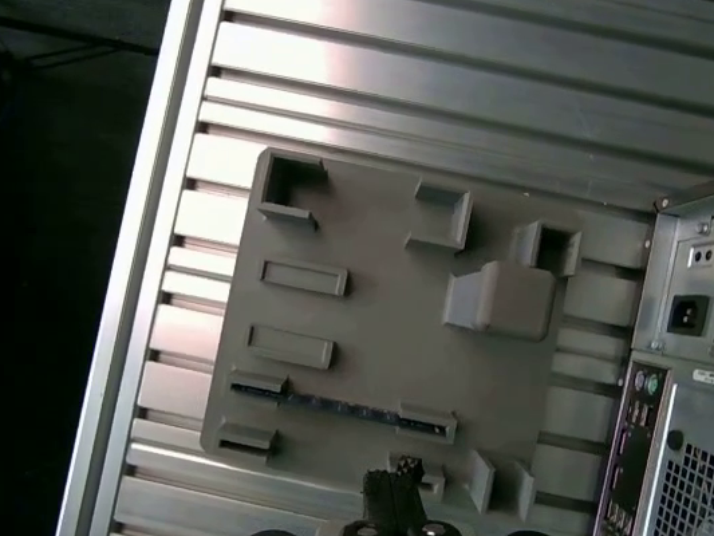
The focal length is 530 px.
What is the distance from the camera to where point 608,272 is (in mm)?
358

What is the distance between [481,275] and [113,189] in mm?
1149

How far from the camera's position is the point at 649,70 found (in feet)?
1.19

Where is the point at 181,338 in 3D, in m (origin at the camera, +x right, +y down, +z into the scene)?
(-0.119, 0.048, 0.357)

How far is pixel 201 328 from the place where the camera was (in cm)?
35.7

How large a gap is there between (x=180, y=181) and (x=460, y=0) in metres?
0.23

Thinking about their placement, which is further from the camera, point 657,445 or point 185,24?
point 185,24

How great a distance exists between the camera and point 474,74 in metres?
0.36

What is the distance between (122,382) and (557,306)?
296 millimetres

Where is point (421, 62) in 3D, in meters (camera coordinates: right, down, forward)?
(0.044, -0.140, 0.365)

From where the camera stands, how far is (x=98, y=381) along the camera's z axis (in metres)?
0.35

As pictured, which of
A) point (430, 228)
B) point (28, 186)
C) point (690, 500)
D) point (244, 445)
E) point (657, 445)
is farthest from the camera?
point (28, 186)

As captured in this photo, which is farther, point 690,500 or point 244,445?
point 244,445

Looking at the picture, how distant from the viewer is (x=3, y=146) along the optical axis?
1202 millimetres

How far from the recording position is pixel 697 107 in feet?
1.18

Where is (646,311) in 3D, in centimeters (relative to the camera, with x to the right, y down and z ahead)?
(18.8, 2.8, 34.2)

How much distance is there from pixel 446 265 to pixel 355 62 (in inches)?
5.99

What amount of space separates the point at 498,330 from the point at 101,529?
30.8 cm

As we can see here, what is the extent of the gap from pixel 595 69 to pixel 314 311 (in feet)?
0.82

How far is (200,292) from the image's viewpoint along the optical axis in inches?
14.14

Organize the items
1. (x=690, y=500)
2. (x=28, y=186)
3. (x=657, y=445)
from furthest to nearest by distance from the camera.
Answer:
(x=28, y=186)
(x=657, y=445)
(x=690, y=500)

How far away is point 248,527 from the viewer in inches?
13.67

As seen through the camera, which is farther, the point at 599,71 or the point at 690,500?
the point at 599,71
